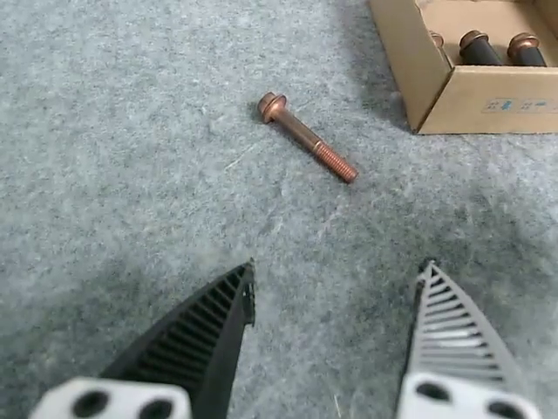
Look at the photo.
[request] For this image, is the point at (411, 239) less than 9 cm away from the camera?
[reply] no
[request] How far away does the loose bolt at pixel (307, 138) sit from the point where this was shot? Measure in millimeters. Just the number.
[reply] 240
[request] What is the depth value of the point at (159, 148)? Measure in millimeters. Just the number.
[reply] 237
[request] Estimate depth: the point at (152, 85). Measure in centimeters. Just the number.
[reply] 26.4
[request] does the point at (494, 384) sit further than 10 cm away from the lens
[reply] no
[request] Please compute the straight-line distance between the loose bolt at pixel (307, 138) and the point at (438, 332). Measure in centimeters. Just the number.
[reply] 16.5
